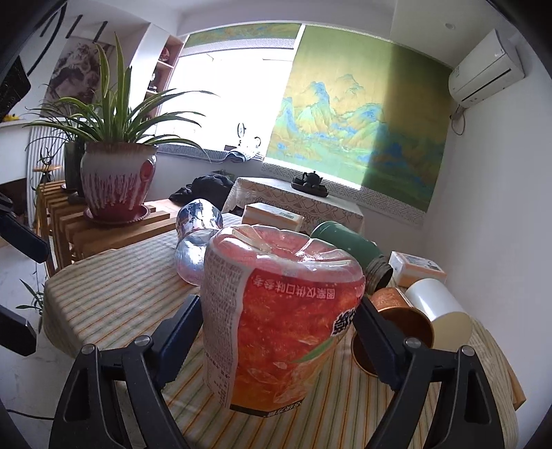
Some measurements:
From the camera's viewpoint, is the printed label @ (x=279, y=321) closer in than the surface at (x=115, y=214)? Answer yes or no.

Yes

Need depth of the surface at (x=134, y=338) from the camera.

12.3 cm

Does the camera see the surface at (x=368, y=373) at a greater distance than the surface at (x=111, y=212)? Answer yes or no.

No

Let me check the distance from the surface at (x=368, y=373) to the printed label @ (x=279, y=321).

14.2 cm

How far is the surface at (x=166, y=336) from me, looking through this camera?

7.3 cm

